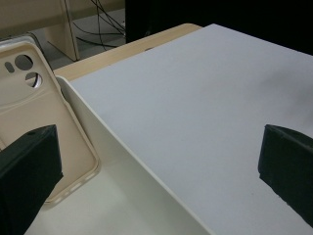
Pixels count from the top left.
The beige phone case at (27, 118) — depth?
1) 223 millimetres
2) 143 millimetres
1
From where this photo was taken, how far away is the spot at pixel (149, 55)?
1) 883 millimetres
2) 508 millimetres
2
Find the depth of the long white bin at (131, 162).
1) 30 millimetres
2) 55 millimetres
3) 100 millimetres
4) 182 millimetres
4
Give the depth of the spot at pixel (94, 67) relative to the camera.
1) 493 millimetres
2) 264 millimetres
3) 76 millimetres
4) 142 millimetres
1
